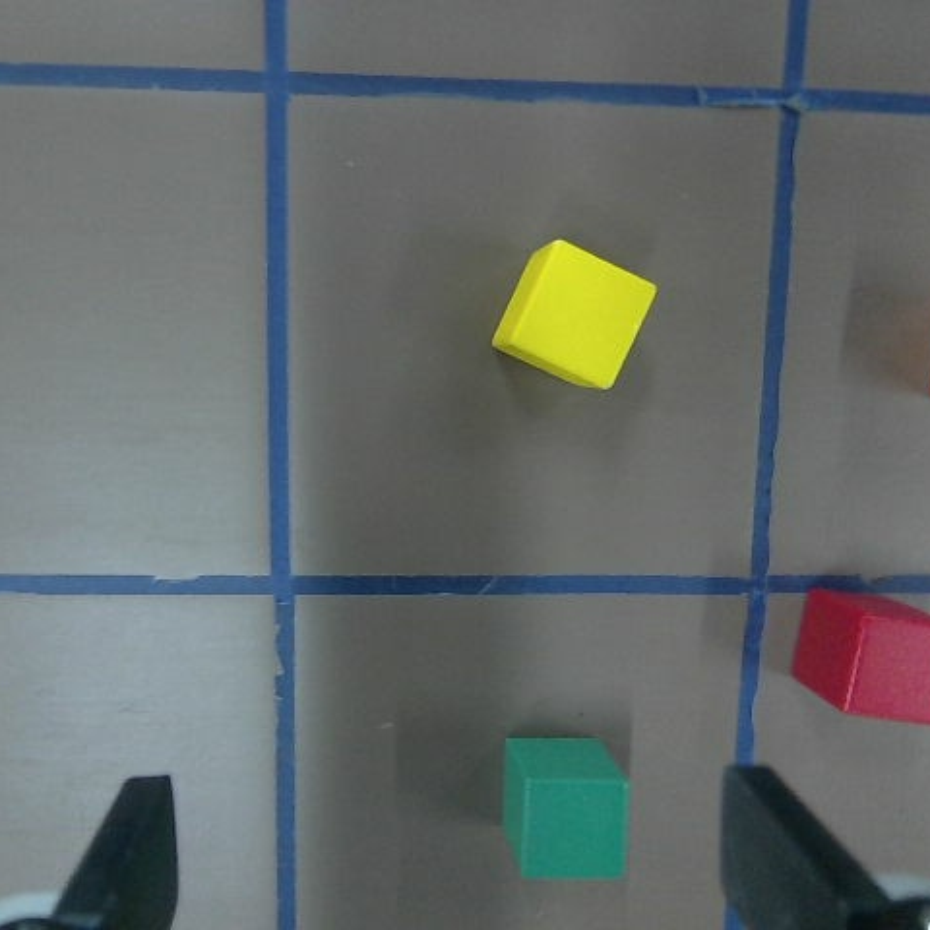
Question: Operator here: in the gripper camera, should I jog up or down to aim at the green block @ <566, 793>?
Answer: down

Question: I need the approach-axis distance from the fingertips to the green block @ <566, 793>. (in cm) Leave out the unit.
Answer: 24.5

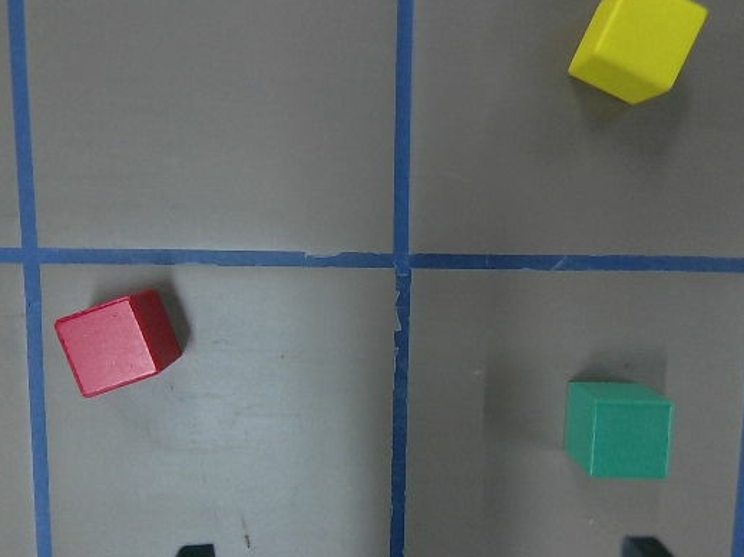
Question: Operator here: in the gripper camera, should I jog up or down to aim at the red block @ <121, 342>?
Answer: up

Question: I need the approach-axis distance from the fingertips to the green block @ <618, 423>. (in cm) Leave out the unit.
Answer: 23.7

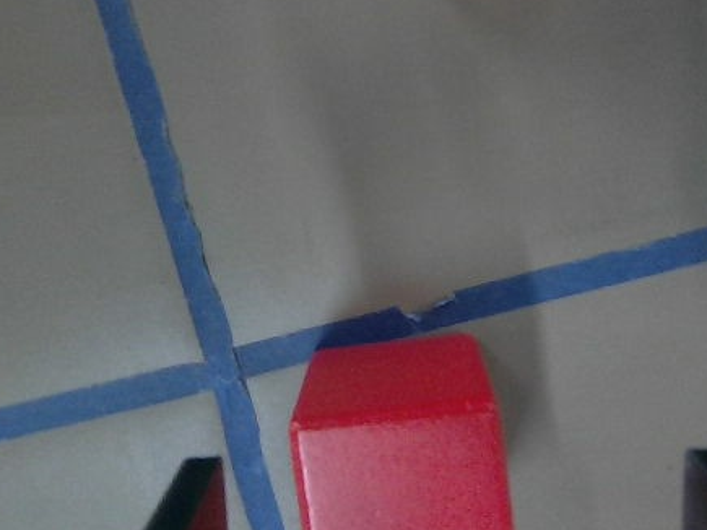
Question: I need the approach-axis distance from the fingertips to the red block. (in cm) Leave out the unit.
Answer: 1.1

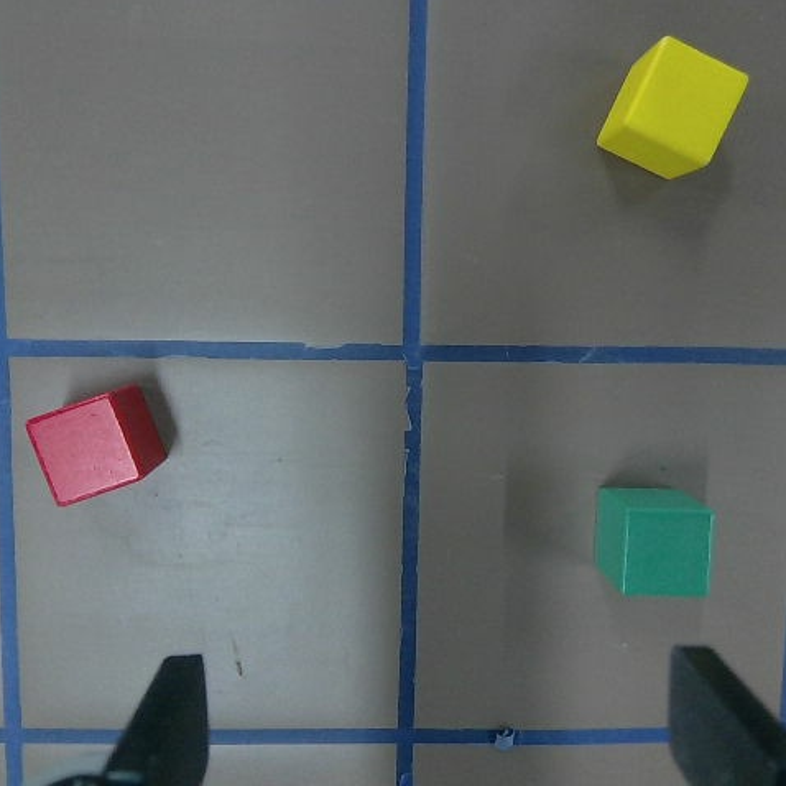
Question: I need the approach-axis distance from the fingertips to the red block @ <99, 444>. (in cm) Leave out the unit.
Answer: 24.1

